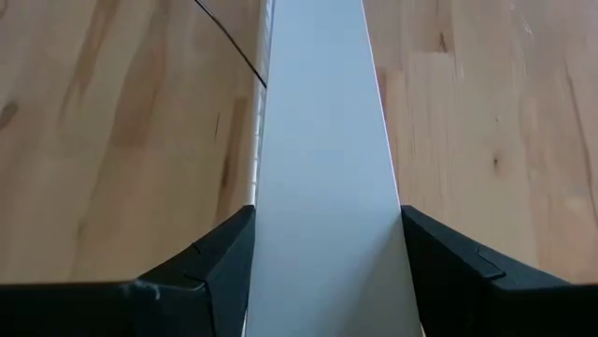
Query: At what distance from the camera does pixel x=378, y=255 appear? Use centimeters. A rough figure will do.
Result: 9 cm
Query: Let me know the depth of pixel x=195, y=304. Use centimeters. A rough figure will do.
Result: 5 cm
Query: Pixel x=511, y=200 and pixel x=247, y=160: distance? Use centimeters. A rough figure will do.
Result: 19 cm
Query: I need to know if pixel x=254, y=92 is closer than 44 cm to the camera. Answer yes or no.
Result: yes
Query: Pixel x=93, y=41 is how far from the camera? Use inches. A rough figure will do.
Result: 10 in
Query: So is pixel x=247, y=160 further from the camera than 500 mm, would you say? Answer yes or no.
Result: no
